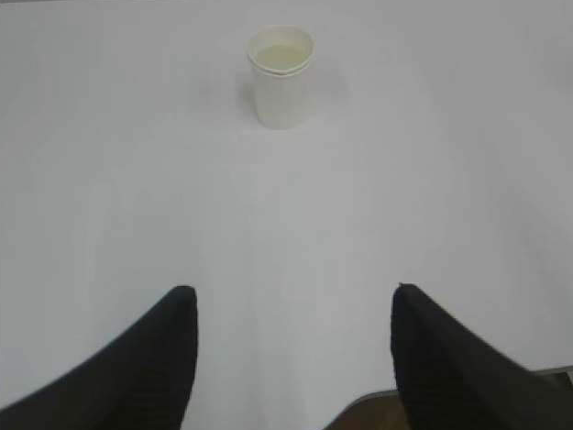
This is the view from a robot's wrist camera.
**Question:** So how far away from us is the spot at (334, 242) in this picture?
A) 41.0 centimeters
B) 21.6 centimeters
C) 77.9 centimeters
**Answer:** A)

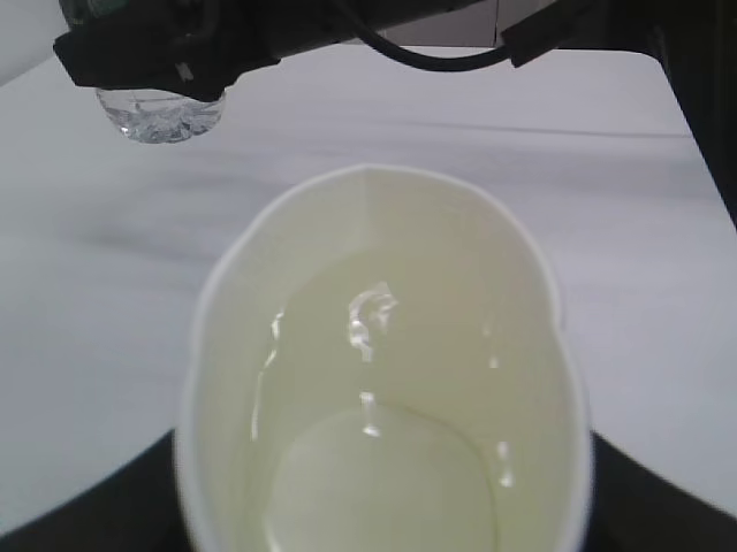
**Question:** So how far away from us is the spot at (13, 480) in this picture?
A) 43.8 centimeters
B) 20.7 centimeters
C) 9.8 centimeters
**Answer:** B)

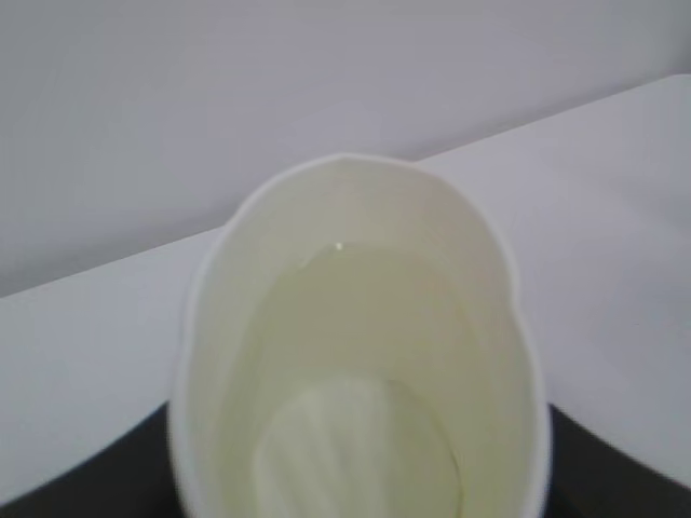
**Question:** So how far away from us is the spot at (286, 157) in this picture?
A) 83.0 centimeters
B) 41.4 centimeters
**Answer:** B)

